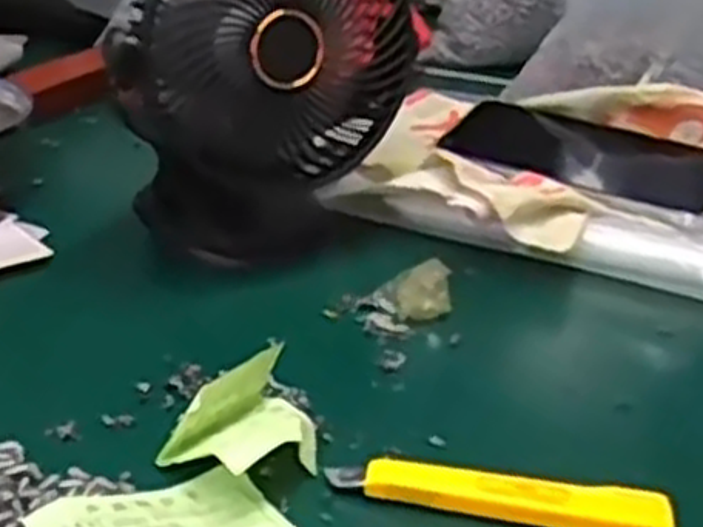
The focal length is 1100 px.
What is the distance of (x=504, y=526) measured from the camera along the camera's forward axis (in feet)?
1.422

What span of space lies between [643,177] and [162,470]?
41.9 cm

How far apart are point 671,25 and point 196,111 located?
15.99 inches

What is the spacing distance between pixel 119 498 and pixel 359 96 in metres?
0.274

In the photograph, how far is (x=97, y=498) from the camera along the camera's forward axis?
0.414m

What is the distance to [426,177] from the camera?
0.610m

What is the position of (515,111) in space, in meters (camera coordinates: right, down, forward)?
(0.107, -0.101, 0.738)

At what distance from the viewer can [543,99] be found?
28.44 inches

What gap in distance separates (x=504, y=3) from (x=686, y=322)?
35.2 centimetres

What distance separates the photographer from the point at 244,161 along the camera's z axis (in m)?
0.602

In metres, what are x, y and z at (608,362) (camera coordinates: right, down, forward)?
(0.132, 0.051, 0.592)

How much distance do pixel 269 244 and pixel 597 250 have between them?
177 millimetres

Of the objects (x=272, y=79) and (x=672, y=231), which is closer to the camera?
(x=272, y=79)

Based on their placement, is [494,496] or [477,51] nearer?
[494,496]

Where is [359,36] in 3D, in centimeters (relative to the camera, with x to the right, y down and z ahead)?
(0.5, -12.8, 61.9)

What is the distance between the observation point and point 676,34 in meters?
0.826

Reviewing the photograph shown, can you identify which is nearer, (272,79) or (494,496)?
(494,496)

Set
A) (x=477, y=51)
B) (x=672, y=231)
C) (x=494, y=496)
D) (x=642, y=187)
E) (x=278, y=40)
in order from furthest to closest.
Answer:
(x=477, y=51)
(x=642, y=187)
(x=672, y=231)
(x=278, y=40)
(x=494, y=496)

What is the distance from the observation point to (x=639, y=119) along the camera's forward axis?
69.3 centimetres

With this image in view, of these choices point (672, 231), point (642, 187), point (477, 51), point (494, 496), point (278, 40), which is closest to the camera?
point (494, 496)

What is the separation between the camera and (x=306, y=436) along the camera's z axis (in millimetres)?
455

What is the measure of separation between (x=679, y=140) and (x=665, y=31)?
0.163 m

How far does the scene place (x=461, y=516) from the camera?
435 millimetres
